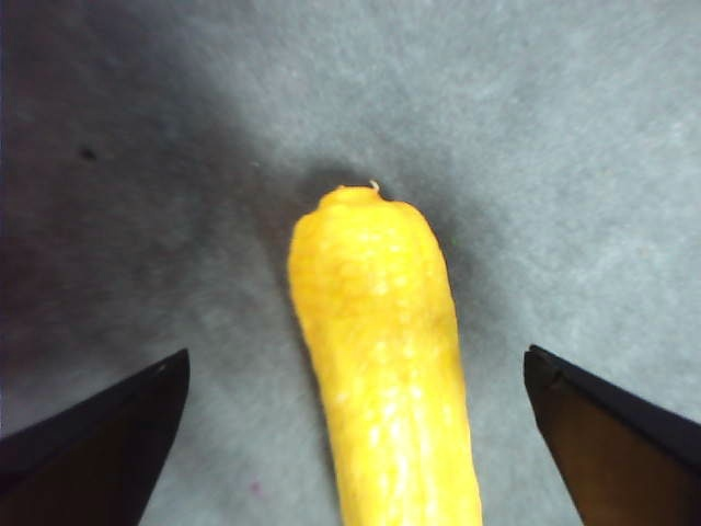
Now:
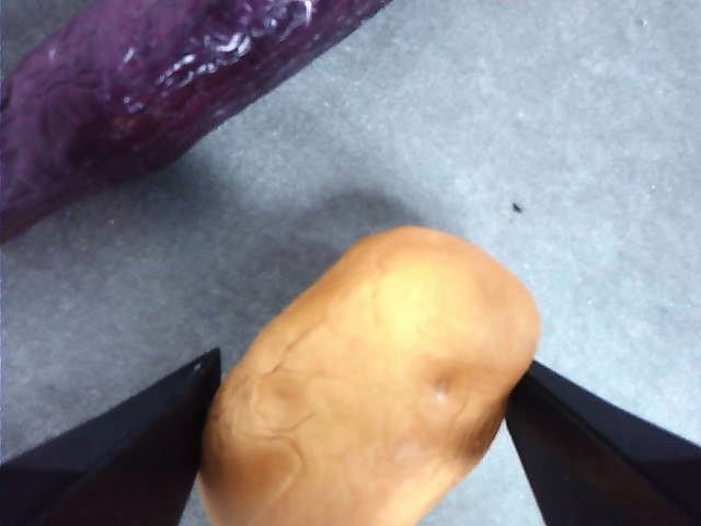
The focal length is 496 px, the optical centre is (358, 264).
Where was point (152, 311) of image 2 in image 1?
out of view
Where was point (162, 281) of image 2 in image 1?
out of view
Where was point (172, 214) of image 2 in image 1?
out of view
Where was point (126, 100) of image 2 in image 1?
out of view
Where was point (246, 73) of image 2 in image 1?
out of view
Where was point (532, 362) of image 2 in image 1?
on the gripper
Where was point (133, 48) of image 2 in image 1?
out of view
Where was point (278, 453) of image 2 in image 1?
out of view
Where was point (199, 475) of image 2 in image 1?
on the gripper
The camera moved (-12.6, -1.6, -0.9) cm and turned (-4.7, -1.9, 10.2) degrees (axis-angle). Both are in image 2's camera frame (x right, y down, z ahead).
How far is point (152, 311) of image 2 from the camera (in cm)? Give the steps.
Match in image 1: out of view, so can't triangulate
Depth by eye: about 14.8 cm
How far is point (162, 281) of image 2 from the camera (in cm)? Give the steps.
Match in image 1: out of view, so can't triangulate
Depth by eye: about 14.8 cm
